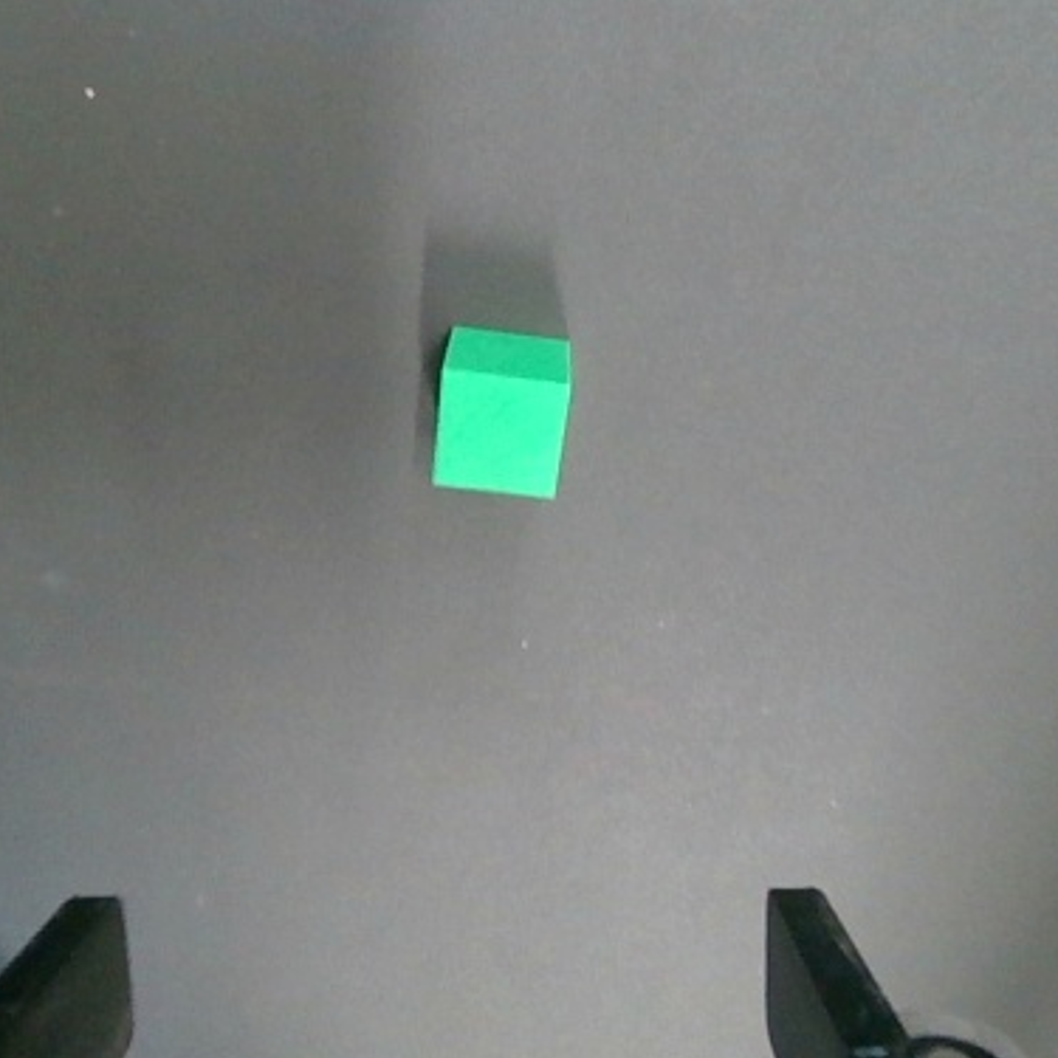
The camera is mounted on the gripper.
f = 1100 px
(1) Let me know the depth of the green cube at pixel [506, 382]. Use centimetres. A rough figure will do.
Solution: 29 cm
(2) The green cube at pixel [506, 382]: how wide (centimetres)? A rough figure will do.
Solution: 3 cm
